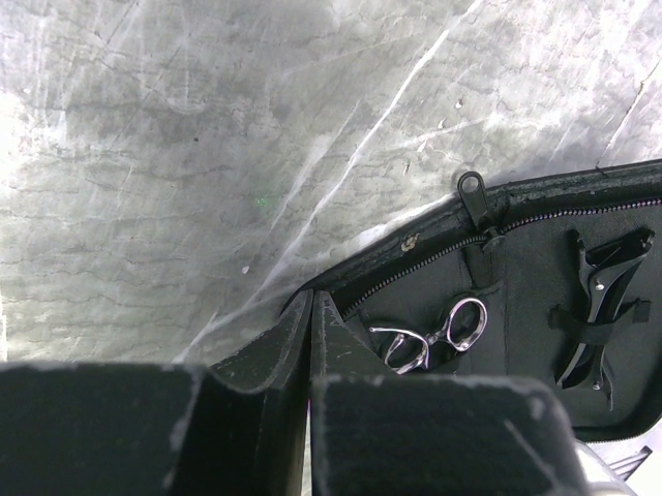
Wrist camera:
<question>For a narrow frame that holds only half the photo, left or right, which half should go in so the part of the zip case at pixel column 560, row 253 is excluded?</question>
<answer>left</answer>
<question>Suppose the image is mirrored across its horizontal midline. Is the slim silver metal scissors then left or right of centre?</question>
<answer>right</answer>
